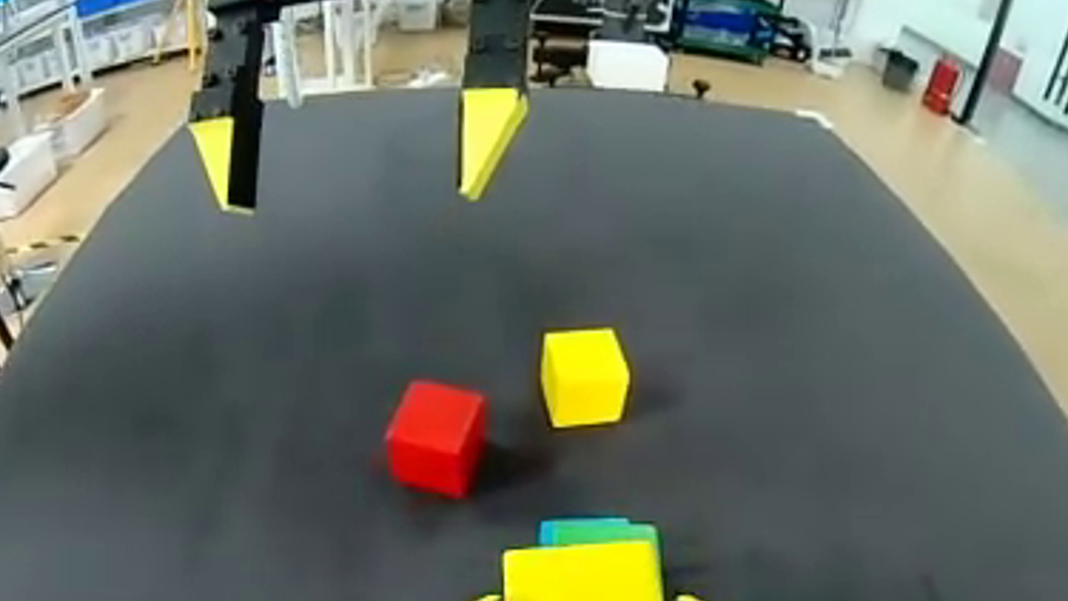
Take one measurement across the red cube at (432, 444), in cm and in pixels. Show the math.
True span ≈ 4.1 cm
Opposite edges: (422, 489), (447, 387)
Span in pixels = √((447 − 422)² + (489 − 387)²) = 105 px
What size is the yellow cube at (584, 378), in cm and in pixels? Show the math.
True span ≈ 4.0 cm
Opposite edges: (582, 333), (588, 426)
Span in pixels = √((588 − 582)² + (426 − 333)²) = 93 px
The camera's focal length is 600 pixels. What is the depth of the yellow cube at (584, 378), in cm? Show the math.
Distance from the camera = focal length × true span / span in pixels = 600 × 4.0 / 93 = 25.8 cm
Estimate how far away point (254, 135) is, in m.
0.186
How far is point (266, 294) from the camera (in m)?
0.291
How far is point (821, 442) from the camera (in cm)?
27.2
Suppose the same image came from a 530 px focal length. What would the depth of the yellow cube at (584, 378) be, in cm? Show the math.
Distance from the camera = focal length × true span / span in pixels = 530 × 4.0 / 93 = 22.8 cm
